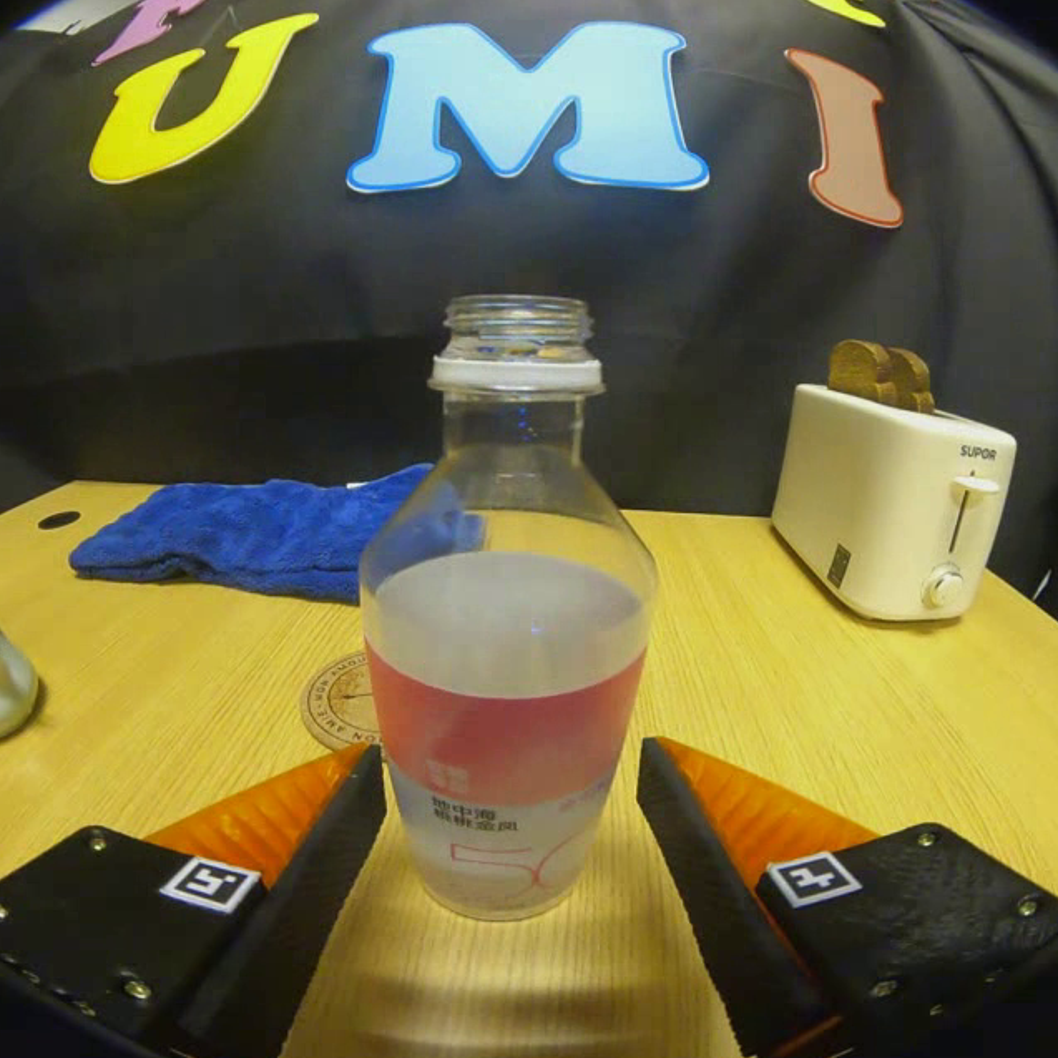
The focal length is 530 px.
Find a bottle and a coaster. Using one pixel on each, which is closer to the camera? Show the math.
Bottle: at (509, 580), depth ≈ 8.2 cm
Coaster: at (339, 691), depth ≈ 24.5 cm
Compare the depths: 8.2 < 24.5
Closer to the camera: bottle
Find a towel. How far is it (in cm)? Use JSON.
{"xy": [264, 538], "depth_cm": 37.4}
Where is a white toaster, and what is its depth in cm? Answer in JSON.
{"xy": [892, 480], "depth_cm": 26.8}
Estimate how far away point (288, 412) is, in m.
0.538
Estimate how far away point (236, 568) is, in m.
0.351
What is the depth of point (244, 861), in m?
0.077
